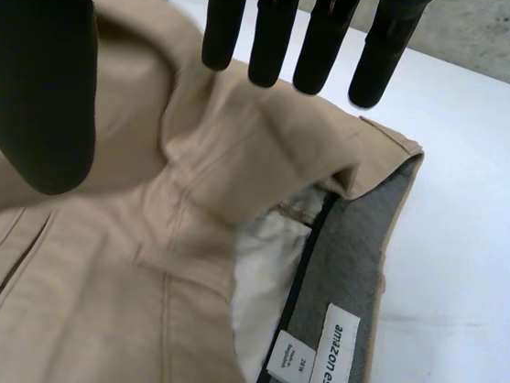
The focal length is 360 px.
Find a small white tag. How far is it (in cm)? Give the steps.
Pixel: (291, 362)
Edge pixels: (272, 352), (313, 367)
Span in pixels = sqrt((313 - 272)^2 + (367 - 352)^2) = 44 px
True span: about 2.0 cm
Depth = focal length * true span / span in pixels = 360 * 2.0 / 44 = 16.4 cm
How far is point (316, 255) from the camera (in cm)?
22.0
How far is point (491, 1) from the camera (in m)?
0.500
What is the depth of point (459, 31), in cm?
53.9
